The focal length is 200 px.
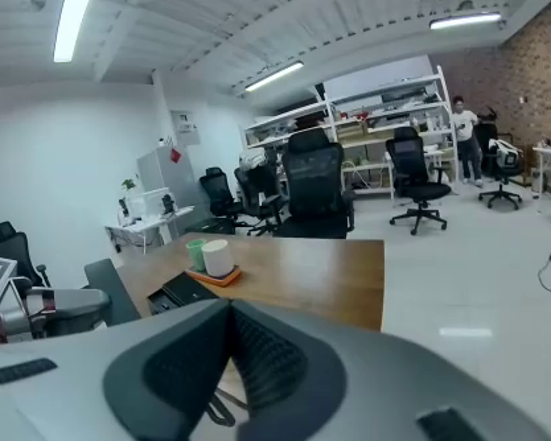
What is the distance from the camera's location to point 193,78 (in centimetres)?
264.9

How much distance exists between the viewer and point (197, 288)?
0.409 meters

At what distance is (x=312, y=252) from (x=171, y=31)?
105.03 inches

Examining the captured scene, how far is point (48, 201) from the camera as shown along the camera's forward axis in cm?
122.8

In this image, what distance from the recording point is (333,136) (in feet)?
10.591

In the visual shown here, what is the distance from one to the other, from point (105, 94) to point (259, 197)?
95.15 inches

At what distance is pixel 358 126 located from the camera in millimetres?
2929

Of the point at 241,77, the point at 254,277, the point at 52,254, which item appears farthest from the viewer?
the point at 241,77

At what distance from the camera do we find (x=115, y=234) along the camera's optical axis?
1.906 metres

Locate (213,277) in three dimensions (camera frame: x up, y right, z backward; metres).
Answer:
(-0.165, -0.170, -0.536)

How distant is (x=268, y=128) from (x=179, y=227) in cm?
294.8

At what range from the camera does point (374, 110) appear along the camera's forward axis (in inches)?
115.13

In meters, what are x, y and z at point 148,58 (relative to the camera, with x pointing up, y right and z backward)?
(2.163, -1.566, -1.784)

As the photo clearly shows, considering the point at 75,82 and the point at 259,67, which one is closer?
the point at 75,82

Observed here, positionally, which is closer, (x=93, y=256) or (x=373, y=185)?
(x=93, y=256)

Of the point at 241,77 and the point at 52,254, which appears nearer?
the point at 52,254

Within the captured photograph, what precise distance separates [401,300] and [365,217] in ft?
5.008

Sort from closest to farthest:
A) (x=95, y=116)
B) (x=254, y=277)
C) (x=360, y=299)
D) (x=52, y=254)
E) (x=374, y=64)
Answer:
(x=360, y=299), (x=254, y=277), (x=52, y=254), (x=95, y=116), (x=374, y=64)

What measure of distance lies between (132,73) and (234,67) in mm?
1715

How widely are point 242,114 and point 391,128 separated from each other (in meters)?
2.902

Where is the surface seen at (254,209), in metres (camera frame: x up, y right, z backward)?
(0.129, -0.241, -2.305)

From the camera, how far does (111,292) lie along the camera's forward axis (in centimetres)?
20.4

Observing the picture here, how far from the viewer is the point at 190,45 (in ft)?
6.136
